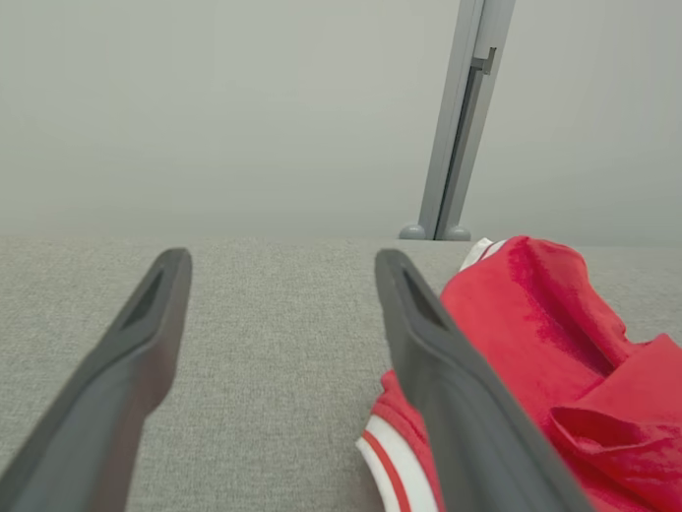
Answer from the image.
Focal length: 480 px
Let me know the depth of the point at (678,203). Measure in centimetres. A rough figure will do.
76 cm
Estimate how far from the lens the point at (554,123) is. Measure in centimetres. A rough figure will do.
68 cm
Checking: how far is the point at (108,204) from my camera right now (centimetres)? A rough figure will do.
67 cm
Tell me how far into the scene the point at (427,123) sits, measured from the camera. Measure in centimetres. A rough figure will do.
66 cm
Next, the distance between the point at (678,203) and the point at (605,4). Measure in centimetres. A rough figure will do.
34 cm
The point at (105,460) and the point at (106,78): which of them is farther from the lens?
the point at (106,78)
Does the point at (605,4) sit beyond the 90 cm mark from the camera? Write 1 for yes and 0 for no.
0
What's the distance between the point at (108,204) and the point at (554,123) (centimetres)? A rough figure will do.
64 cm
